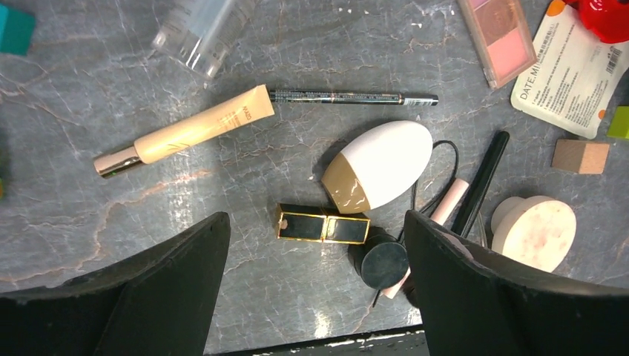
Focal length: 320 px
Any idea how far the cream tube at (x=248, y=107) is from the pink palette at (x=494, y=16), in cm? 21.7
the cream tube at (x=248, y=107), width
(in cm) 1.8
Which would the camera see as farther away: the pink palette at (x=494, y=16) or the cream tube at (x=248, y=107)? pink palette
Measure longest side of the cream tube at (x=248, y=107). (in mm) 126
